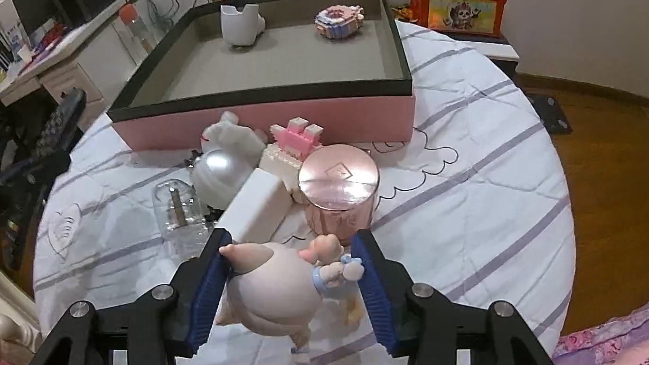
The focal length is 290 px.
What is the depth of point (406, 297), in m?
0.071
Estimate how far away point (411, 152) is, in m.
0.214
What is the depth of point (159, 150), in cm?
27.9
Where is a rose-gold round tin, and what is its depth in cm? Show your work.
Location: (338, 179)
Edges: (299, 188), (375, 199)
Apparent span = √((375 − 299)² + (199 − 188)²) = 77 px
Physical span ≈ 4.2 cm
Distance from the camera = focal length × physical span ÷ apparent span = 290 × 4.2 ÷ 77 = 15.8 cm
